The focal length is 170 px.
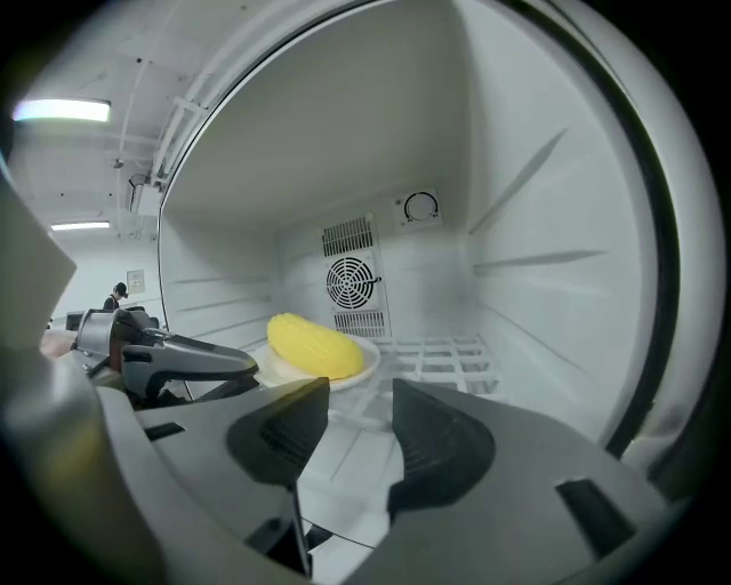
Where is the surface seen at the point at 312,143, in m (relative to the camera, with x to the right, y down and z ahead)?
(-0.043, -0.135, 0.123)

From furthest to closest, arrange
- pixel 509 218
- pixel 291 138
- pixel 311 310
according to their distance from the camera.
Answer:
pixel 311 310 > pixel 291 138 > pixel 509 218

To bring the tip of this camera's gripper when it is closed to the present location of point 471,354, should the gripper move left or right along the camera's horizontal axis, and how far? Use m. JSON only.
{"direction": "right", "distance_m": 0.115}

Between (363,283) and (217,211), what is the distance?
238mm

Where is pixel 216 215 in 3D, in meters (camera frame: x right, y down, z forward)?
(-0.210, -0.114, 0.196)

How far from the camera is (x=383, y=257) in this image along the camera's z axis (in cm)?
24.0

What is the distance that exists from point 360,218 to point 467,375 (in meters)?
0.234

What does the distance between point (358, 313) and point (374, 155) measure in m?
0.209

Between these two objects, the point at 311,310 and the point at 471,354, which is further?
the point at 311,310

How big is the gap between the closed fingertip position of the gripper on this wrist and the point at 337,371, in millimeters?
45

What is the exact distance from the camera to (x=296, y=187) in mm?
191

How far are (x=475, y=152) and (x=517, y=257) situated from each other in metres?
0.087

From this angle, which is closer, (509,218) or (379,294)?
(509,218)

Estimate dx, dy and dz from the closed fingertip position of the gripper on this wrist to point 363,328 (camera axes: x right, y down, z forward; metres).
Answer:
(0.012, 0.002, 0.160)

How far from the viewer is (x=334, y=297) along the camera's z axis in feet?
0.890

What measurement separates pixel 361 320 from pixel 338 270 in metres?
0.085

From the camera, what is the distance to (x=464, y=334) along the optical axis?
205 mm

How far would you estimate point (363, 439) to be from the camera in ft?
0.732

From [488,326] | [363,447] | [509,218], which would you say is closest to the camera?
[509,218]

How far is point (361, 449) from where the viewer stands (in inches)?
7.99

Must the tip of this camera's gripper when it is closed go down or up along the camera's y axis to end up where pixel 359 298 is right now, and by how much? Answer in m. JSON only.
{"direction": "up", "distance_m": 0.045}

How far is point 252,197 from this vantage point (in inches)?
7.35

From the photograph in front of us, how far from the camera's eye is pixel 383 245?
23.8 centimetres

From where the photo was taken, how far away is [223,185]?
5.75 inches

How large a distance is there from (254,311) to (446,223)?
332mm

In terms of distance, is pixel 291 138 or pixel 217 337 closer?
pixel 291 138

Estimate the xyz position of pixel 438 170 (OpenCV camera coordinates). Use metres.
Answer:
(0.095, -0.150, 0.175)
